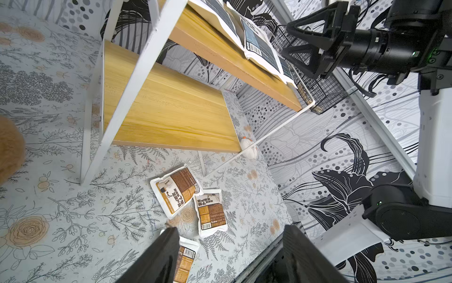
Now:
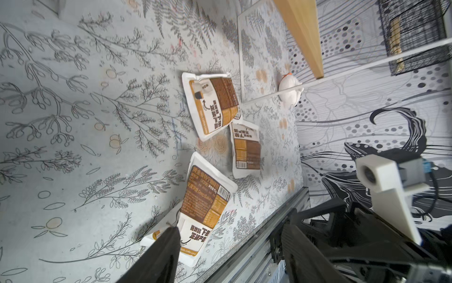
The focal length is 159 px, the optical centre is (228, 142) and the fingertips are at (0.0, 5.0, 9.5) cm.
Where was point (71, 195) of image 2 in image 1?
[88, 280]
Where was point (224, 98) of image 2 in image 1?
[182, 183]
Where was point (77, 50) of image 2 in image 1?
[89, 196]
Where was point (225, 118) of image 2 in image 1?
[186, 196]
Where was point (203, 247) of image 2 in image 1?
out of view
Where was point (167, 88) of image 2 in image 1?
[141, 193]
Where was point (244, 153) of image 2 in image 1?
[207, 216]
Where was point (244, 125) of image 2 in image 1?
[207, 193]
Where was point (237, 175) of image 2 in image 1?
[204, 235]
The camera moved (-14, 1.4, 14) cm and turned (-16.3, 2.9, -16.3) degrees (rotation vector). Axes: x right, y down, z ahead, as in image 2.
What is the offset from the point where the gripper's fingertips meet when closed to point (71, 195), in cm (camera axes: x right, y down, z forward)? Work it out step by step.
Same point in image 1: (88, 280)
Lens distortion: small, but non-square pixels can throw off triangulation
Depth by eye: about 13.7 cm
Right of the camera: about -13.6 cm
Down from the camera: about 4.3 cm
From the fingertips = (right, down, depth) - fingertips = (-13.6, 4.3, 13.7) - (0.0, 5.0, 9.5) = (-13.6, -0.7, 4.2) cm
Between the fingers? no
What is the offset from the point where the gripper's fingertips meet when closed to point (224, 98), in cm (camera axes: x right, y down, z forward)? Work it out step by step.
Same point in image 1: (182, 183)
Lens distortion: small
With the camera's turn undone = (182, 183) rotated by (16.3, -2.9, 16.3) degrees = (171, 122)
Shift in x = 171 - 224 = -53 px
Pixels from centre = 171 - 228 = -57 px
Depth = (focal length * move right - pixels from centre * move ahead) / shift = (159 * (-14) - (-57) * 14) / (-53) = (-2226 - (-798)) / (-53) = -1428 / (-53) = 26.9 cm
Right of the camera: about -0.7 cm
Down from the camera: about -7.0 cm
From the fingertips = (right, down, depth) - fingertips = (-0.7, -7.0, 26.9) - (0.0, 5.0, 9.5) = (-0.7, -12.0, 17.4) cm
Between the fingers? no
